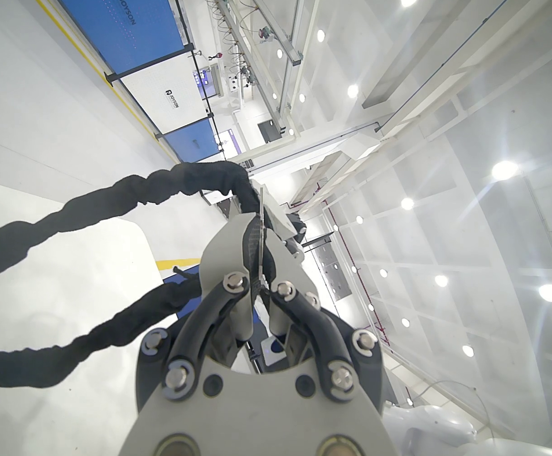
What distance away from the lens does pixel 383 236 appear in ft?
15.898

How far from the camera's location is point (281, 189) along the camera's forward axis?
6.730 m

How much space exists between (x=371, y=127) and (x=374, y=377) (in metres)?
4.488

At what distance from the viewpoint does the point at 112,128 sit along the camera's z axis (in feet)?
7.039

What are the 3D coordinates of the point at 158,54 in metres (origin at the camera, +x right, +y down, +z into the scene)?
(-1.464, -2.182, 2.562)

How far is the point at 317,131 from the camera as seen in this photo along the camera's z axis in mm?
4184

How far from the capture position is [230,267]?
0.321ft

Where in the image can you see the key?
[261, 206]

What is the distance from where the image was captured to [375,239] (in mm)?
5141

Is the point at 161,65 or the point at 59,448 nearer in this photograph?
the point at 59,448

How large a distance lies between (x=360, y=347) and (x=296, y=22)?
5.139 m

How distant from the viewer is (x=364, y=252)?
5.775 m

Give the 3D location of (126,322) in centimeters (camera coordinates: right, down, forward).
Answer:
(-9.2, 5.8, 12.4)

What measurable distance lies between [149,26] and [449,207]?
178.00 inches

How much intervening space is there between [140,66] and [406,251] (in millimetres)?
5259

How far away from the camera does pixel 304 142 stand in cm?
422.2

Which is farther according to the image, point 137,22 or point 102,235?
point 137,22

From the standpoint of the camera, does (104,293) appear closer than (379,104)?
Yes
